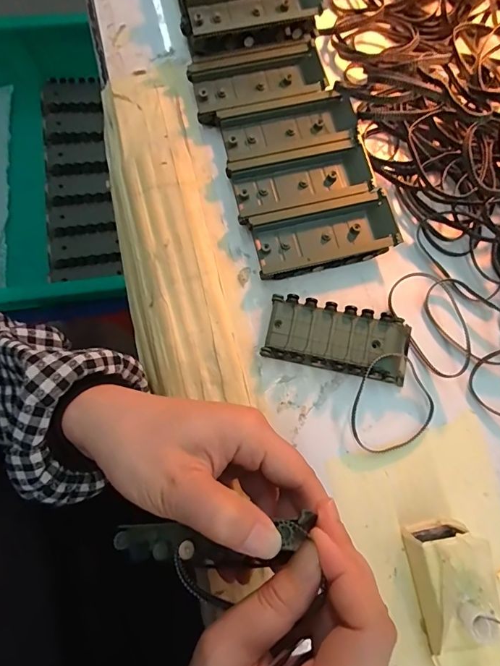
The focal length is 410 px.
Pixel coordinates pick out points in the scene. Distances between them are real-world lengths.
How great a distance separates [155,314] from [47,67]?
1.582ft

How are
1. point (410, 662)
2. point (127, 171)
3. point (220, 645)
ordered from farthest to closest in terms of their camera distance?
point (127, 171)
point (410, 662)
point (220, 645)

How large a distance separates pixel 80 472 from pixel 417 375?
0.220 metres

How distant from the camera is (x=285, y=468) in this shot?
200mm

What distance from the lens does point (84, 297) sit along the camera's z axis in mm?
451

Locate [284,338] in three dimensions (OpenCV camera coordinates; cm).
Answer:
(2.3, 0.4, 26.8)

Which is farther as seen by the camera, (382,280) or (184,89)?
(184,89)

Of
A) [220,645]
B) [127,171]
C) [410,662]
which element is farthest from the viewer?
[127,171]

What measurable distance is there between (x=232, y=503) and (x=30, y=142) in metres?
0.585

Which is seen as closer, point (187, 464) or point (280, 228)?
point (187, 464)

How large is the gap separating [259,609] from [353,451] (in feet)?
0.406

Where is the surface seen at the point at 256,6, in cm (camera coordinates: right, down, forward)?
(0.6, -24.4, 31.5)

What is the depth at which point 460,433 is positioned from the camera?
264 millimetres

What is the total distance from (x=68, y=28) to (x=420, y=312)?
0.566 metres

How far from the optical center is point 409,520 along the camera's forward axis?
0.250 m

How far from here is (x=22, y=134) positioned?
56.7 cm

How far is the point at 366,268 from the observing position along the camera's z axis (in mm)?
291

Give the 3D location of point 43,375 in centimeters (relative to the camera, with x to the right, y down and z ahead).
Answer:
(-10.0, 2.1, 20.1)

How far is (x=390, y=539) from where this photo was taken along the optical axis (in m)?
0.248

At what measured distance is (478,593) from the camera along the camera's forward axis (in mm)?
211

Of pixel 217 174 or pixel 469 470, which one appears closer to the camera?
pixel 469 470

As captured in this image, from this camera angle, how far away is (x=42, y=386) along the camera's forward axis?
7.84 inches

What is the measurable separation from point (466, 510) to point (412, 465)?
0.043m
